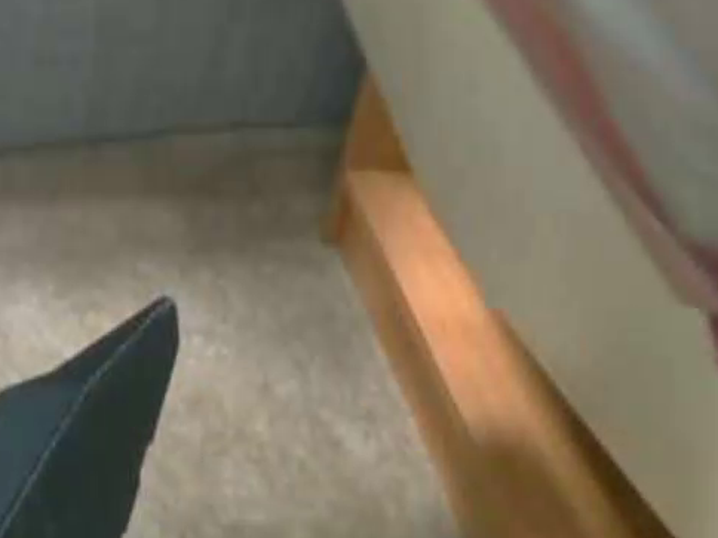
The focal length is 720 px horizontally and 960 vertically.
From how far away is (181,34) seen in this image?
64.8 cm

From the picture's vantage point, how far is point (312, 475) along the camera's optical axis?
1.795ft

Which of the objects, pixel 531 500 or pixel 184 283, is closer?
pixel 531 500

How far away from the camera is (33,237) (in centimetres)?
59.8

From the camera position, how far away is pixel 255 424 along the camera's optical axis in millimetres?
559

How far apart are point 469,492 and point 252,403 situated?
0.570 ft

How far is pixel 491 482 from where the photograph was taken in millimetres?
517

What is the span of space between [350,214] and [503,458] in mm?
238

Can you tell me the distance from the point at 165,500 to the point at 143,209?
0.741 ft

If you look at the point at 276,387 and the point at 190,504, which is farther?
the point at 276,387

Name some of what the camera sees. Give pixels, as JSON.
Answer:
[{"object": "can", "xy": [592, 346]}]

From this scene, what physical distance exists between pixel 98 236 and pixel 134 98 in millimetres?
106

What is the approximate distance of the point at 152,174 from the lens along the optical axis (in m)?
0.681

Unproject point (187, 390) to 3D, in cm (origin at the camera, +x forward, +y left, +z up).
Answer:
(55.8, 12.8, -6.8)

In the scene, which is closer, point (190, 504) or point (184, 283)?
point (190, 504)

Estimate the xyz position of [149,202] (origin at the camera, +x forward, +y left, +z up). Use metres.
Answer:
(0.660, 0.186, 0.046)

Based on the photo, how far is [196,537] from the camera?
494 millimetres

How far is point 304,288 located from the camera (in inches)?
25.87
